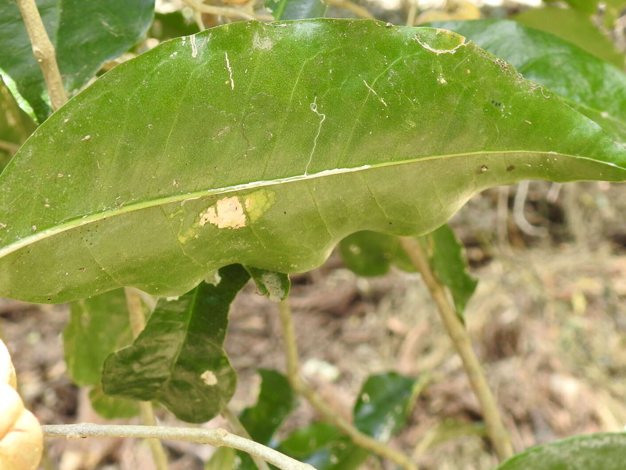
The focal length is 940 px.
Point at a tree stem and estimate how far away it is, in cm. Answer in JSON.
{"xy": [462, 349], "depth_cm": 25.1}
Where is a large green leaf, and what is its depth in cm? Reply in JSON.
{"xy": [271, 155], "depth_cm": 15.0}
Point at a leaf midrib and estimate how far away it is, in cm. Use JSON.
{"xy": [271, 181], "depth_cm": 15.0}
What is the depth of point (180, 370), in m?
0.187
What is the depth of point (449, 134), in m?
0.151
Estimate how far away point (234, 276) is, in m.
0.185
